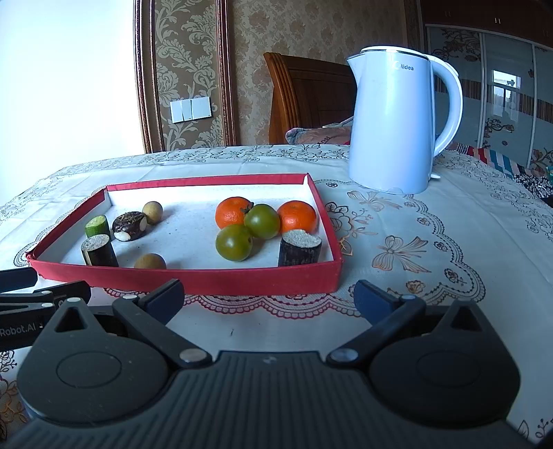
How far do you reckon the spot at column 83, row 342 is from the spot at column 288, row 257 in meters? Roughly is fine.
Approximately 0.17 metres.
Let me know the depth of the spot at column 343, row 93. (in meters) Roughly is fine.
1.42 metres.
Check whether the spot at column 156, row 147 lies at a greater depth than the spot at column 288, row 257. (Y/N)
Y
